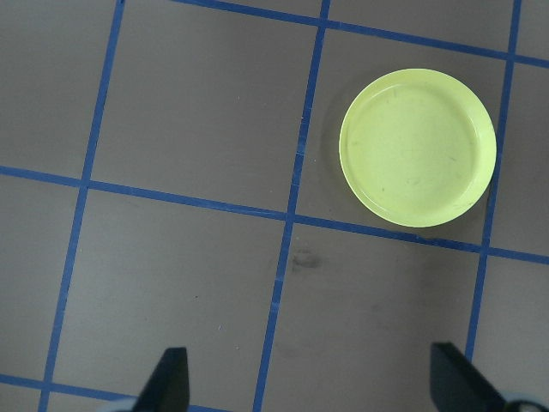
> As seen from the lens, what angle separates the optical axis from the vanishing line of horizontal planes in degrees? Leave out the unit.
88
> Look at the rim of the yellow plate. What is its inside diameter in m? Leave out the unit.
0.17
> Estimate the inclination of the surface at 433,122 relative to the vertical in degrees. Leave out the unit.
88
